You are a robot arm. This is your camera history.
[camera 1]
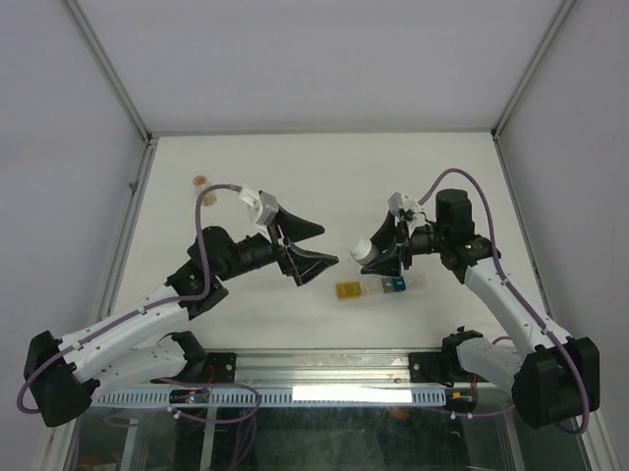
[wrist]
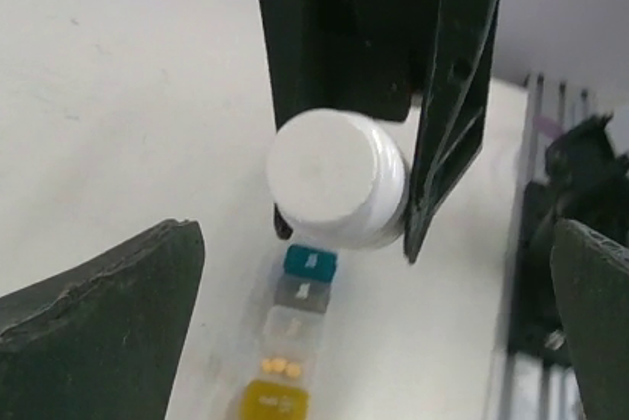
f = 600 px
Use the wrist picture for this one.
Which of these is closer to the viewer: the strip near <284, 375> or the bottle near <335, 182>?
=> bottle
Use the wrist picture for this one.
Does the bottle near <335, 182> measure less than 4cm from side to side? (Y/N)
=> N
